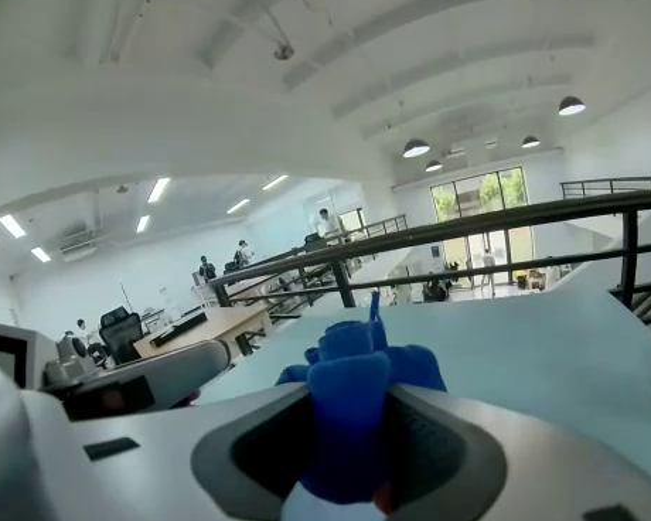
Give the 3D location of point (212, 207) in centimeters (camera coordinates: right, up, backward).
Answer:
(-337.6, 160.2, -597.8)

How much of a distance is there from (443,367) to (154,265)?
21.460ft

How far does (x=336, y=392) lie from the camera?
0.08m

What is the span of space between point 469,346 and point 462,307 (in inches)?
8.68

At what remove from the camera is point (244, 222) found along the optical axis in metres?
7.11

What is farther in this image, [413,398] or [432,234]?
[432,234]

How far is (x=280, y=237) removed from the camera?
696.4cm

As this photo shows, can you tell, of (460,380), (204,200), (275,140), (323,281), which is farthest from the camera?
(204,200)

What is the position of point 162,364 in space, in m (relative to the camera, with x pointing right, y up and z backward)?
(-0.110, -0.067, -0.114)

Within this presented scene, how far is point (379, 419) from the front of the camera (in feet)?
0.26

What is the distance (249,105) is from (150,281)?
189.08 inches

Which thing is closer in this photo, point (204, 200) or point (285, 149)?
point (285, 149)

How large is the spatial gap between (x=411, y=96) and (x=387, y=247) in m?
4.80

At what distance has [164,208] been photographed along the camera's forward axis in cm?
483.8

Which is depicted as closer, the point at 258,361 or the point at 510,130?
the point at 258,361

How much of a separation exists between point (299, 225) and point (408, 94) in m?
4.67

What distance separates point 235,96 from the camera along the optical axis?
2640mm

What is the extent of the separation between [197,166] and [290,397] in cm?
289.8

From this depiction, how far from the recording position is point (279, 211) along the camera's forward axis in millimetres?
6972

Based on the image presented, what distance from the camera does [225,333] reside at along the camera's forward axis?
3.792ft

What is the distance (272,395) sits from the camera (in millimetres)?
78

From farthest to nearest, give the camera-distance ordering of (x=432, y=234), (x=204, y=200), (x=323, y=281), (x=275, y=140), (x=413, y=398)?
1. (x=204, y=200)
2. (x=323, y=281)
3. (x=275, y=140)
4. (x=432, y=234)
5. (x=413, y=398)

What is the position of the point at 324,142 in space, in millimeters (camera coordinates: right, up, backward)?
(-50, 2558, -4295)
